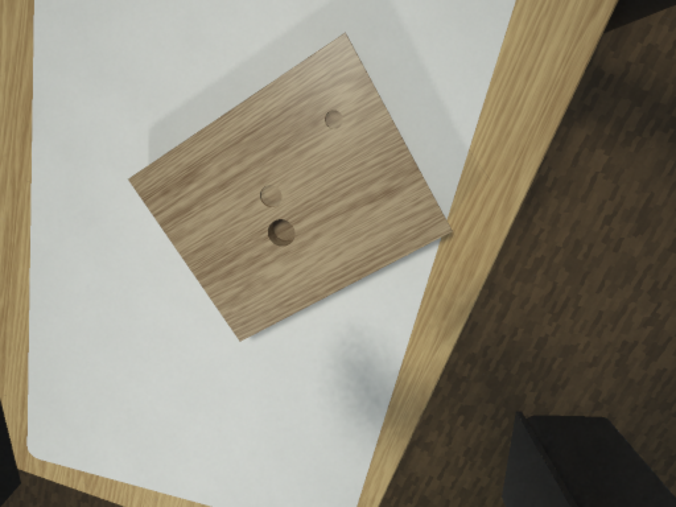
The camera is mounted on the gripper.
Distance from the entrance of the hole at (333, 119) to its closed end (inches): 0.2 in
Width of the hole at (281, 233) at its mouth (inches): 0.9 in
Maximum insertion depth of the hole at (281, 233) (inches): 0.8 in
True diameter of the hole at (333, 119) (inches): 0.6 in
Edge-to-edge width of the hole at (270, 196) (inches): 0.7 in
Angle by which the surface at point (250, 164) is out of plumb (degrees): 90 degrees
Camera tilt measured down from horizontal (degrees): 72 degrees
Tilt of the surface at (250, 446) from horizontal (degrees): 0 degrees
